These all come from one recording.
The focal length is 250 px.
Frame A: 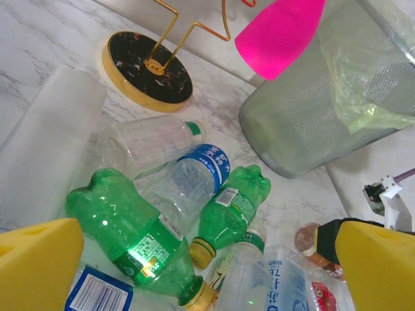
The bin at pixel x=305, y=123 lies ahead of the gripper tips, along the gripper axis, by 13 inches.
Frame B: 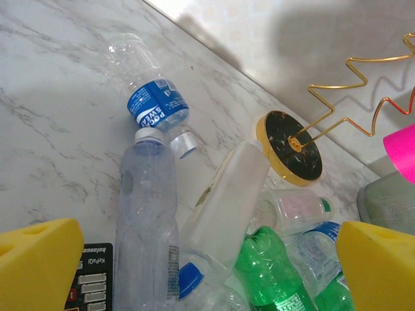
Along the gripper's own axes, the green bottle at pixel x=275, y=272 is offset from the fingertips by 3 inches right, 6 inches down and 4 inches forward.
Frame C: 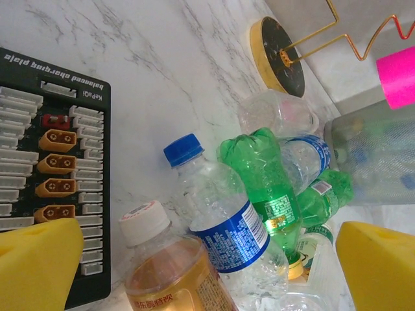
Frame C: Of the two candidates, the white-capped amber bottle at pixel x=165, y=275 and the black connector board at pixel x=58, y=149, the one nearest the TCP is the white-capped amber bottle.
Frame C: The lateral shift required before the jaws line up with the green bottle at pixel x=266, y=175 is 2 inches right.
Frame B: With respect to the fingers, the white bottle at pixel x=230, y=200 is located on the right.
